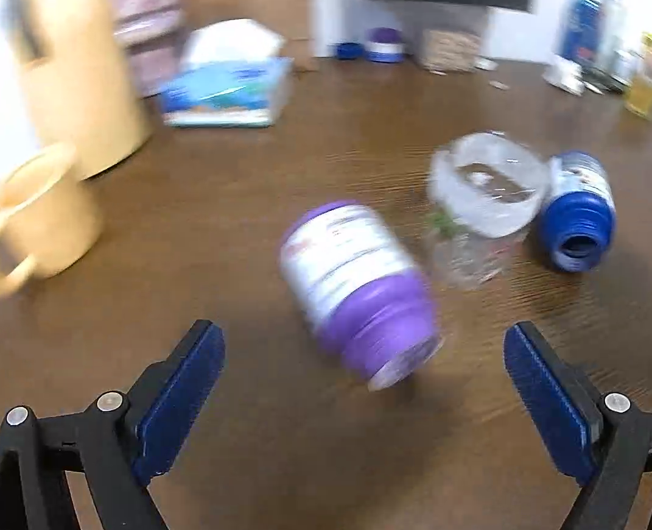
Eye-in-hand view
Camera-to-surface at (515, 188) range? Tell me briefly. Roughly 7.8 inches.
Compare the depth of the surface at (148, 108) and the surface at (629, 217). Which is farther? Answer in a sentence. The surface at (148, 108), it's more distant.
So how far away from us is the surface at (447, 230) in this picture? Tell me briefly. Looks like 8.6 inches.
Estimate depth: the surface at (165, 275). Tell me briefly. 10.6 inches.
